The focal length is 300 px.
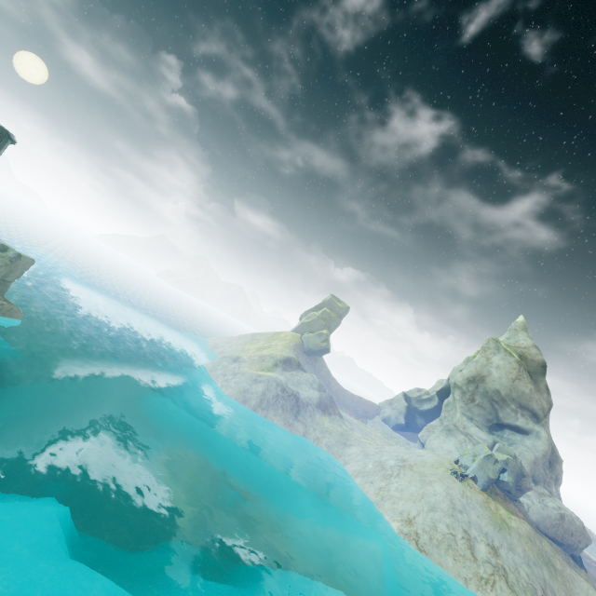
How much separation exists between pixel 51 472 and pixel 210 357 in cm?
4152

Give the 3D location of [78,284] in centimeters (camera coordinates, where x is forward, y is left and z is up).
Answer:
(7806, 5745, 354)

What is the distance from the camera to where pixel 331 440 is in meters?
41.5

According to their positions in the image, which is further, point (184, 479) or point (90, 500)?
point (184, 479)

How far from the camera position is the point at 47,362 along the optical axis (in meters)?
36.4

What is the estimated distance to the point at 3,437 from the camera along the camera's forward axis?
2228 cm

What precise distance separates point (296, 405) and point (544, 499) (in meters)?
31.5

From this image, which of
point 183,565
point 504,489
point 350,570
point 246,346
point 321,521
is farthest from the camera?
point 246,346

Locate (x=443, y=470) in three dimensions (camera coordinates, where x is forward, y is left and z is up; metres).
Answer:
(34.56, -16.90, -20.04)

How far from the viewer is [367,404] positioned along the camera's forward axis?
69312mm

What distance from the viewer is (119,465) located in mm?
28250

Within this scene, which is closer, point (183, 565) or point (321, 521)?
point (183, 565)

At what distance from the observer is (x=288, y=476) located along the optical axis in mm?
32250

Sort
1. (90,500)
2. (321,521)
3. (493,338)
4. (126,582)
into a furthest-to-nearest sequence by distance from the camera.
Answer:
(493,338) → (321,521) → (90,500) → (126,582)

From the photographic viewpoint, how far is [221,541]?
22.4 meters

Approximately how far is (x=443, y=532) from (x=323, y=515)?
37.2 feet

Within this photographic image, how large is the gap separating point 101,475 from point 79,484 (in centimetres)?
410

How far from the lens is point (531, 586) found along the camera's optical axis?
2667 centimetres

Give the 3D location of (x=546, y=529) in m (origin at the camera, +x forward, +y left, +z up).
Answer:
(32.47, -27.04, -25.21)

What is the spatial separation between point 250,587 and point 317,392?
33502 millimetres

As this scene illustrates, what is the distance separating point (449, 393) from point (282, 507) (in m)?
44.2

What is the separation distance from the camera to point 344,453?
39.9m

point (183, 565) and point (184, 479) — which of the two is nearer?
point (183, 565)
